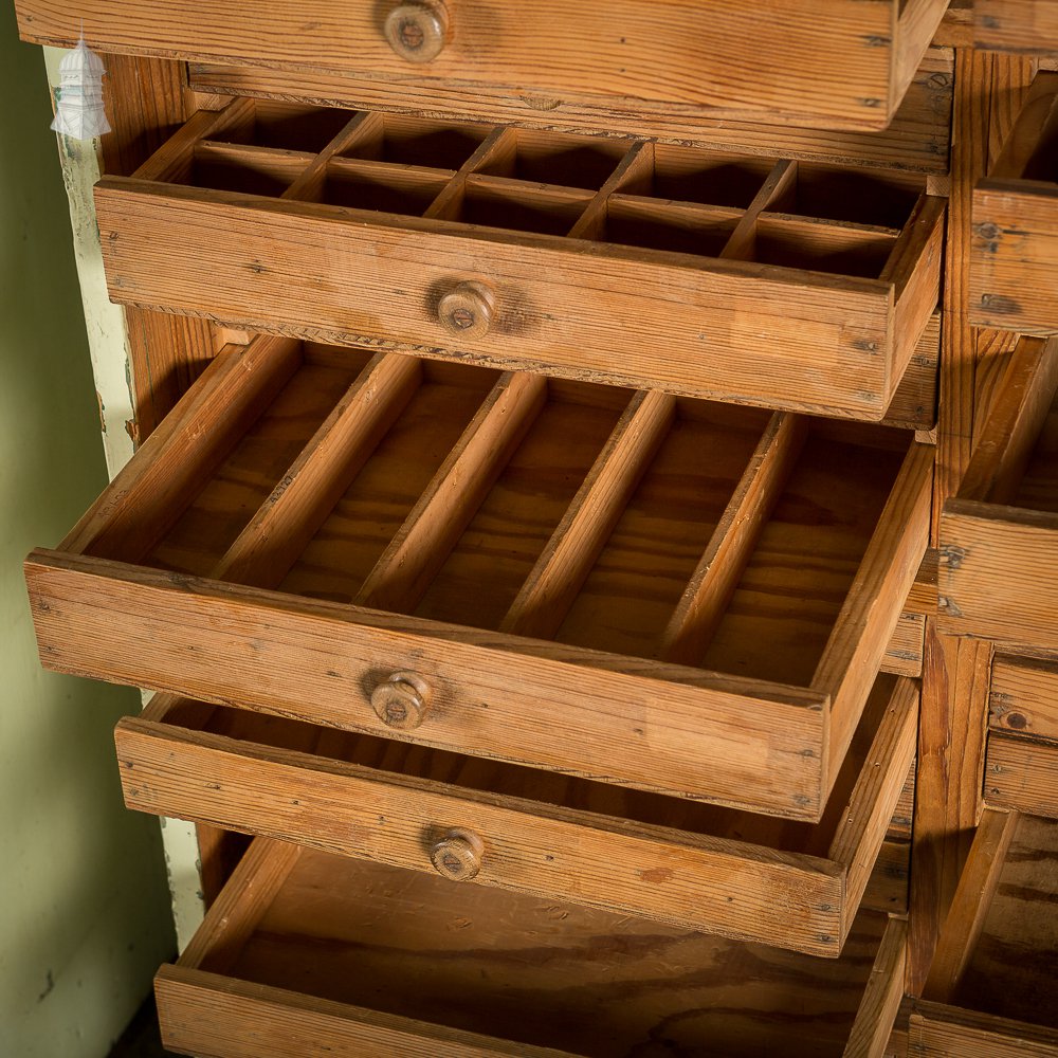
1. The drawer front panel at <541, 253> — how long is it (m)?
That's around 0.5 m.
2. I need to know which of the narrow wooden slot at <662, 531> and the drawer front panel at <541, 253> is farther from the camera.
It's the narrow wooden slot.
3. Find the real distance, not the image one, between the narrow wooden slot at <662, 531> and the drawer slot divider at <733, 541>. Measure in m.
I'd say 0.1 m.
